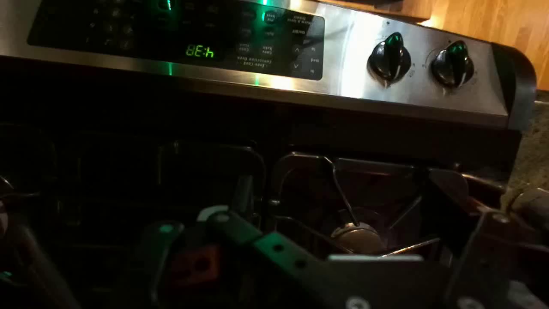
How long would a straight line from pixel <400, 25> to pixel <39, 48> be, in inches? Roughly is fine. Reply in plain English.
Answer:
Just about 15 inches.
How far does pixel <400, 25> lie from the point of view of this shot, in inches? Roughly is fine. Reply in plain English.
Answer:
14 inches from the camera.
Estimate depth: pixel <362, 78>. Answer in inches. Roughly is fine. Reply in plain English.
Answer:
About 13 inches.
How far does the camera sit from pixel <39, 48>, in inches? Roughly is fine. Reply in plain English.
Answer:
Approximately 12 inches.
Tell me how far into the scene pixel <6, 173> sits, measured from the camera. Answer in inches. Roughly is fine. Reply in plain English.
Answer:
Pixel <6, 173> sits about 13 inches away.
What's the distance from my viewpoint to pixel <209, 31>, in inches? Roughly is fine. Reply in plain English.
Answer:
It's about 13 inches away.
